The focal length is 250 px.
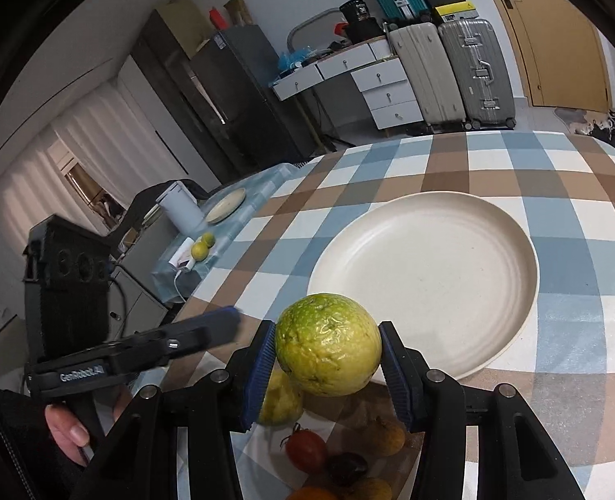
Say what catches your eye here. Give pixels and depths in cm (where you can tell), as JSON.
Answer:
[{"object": "table", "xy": [560, 176]}, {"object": "plate", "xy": [429, 278], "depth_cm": 19.6}, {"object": "tomato", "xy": [305, 450], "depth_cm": 12.3}, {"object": "fruit", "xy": [328, 345], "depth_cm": 9.1}]

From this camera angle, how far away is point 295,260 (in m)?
0.32

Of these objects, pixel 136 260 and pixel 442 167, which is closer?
pixel 442 167

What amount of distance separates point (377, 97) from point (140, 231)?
5.520 ft

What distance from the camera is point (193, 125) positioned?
7.708ft

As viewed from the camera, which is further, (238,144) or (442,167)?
(238,144)

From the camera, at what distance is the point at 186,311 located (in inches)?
14.89

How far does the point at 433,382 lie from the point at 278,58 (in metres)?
2.52

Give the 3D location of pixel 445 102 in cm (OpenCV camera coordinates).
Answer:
(83.9, -95.2, 120.4)

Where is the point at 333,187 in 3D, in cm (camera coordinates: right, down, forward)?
(4.3, -10.8, 42.1)

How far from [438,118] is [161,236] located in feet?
5.85

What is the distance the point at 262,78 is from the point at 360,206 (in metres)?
1.95

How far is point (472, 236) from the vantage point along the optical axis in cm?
19.6

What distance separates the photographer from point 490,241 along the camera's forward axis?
0.18m

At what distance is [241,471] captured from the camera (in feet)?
0.48

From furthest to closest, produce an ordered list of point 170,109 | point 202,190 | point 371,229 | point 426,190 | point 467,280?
1. point 170,109
2. point 202,190
3. point 426,190
4. point 371,229
5. point 467,280

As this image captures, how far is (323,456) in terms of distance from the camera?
12.1 centimetres

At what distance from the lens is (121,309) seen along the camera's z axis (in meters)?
0.99
